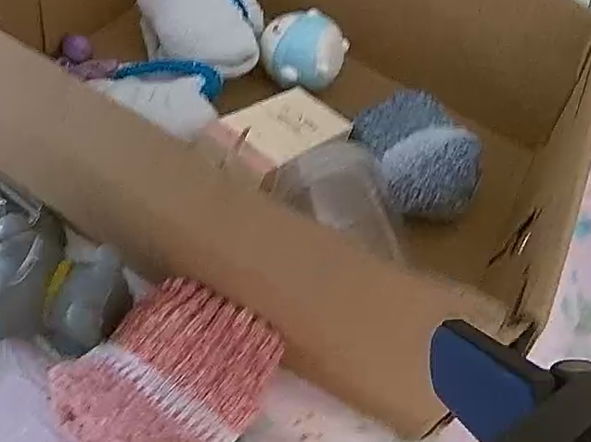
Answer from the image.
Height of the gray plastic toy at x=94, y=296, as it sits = 0.039 m
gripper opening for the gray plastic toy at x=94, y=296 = 0.028 m
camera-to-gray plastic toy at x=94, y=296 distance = 0.262 m
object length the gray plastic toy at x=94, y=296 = 0.044 m
